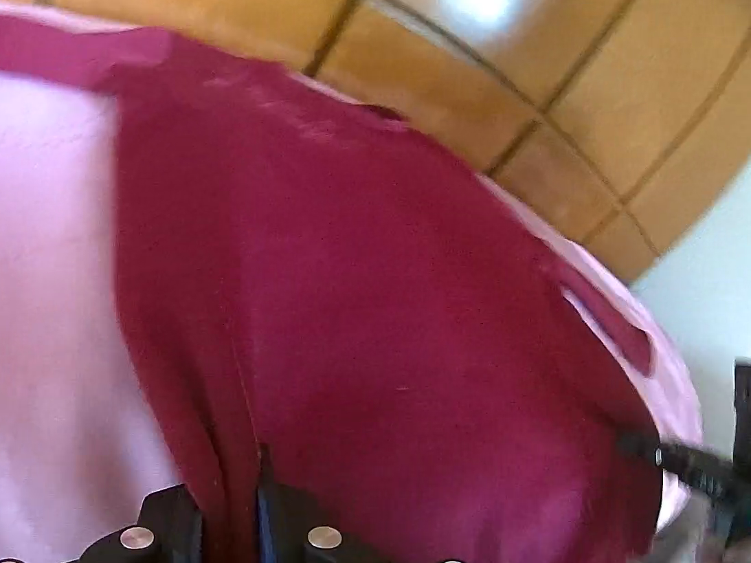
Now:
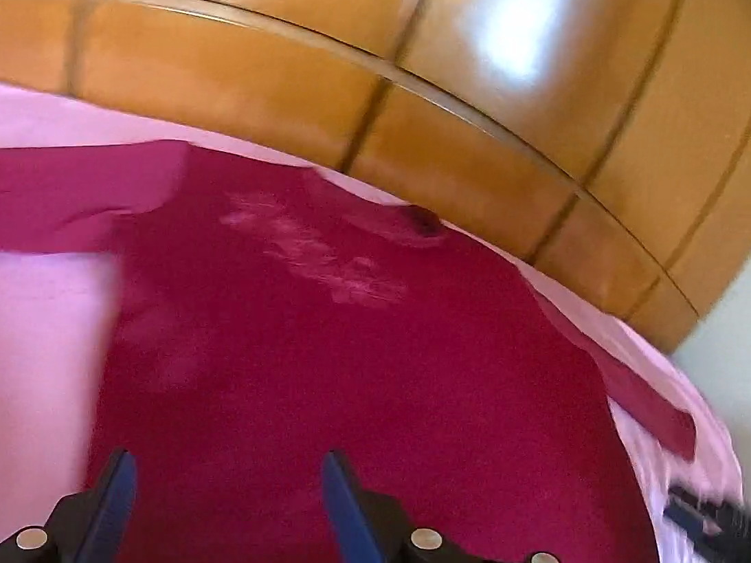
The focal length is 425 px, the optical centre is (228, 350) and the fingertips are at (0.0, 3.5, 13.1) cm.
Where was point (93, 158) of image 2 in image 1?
[77, 39]
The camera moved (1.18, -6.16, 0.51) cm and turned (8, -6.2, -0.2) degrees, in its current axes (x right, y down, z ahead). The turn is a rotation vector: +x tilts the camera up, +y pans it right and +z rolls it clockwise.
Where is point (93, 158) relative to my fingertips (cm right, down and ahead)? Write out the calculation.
In image 1: (77, 39)
Lens distortion: too large to triangulate
Depth by eye ≈ 28.3 cm
Right of the camera ≈ -10.1 cm
Down from the camera ≈ -14.3 cm
From the fingertips = (right, down, depth) - fingertips = (-10.1, -14.3, 28.3) - (0.0, 3.5, 13.1) = (-10.1, -17.8, 15.2) cm
Between the fingers? no
